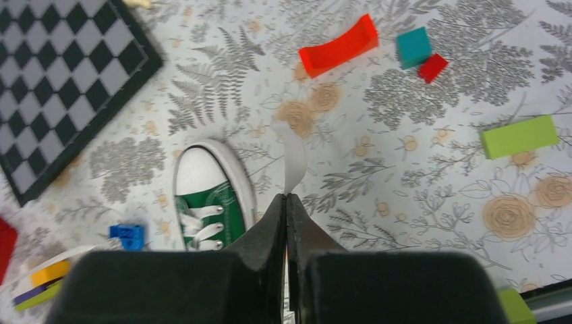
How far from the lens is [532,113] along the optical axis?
0.253 metres

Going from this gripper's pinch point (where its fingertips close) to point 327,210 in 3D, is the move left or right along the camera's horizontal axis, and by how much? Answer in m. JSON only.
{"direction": "right", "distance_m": 0.042}

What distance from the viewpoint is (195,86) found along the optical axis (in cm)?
35.8

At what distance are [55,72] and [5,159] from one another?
162 mm

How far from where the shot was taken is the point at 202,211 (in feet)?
0.951

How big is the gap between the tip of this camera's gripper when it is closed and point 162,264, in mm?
117

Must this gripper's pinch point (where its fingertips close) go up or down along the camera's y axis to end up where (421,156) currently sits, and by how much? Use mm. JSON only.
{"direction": "up", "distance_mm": 26}

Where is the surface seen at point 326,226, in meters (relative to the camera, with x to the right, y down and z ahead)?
(0.039, 0.065, 0.309)

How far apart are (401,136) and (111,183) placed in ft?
1.234

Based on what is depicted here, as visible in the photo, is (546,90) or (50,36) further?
(50,36)

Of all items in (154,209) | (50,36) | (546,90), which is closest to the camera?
(546,90)

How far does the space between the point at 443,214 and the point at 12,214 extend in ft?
2.028

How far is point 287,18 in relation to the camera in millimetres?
322

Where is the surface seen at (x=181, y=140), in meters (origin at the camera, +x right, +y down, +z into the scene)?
(-0.134, -0.031, 0.364)

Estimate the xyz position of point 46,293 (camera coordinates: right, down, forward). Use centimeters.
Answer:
(-32.9, 17.5, 39.3)

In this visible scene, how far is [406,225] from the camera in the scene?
0.933 feet

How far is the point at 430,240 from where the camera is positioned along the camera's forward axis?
10.93 inches

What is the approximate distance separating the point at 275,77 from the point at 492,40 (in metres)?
0.211

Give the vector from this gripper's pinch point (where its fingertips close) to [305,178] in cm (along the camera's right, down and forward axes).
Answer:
(1.9, -0.4, 16.6)

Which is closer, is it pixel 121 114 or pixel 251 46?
pixel 251 46

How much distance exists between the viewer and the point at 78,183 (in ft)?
1.372

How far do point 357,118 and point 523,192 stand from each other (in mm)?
161

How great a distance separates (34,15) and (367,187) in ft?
1.704

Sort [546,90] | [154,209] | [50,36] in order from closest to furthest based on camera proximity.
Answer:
[546,90] → [154,209] → [50,36]

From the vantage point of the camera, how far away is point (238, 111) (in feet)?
1.115

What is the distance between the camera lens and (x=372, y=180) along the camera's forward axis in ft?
0.967

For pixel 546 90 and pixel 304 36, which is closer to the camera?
pixel 546 90
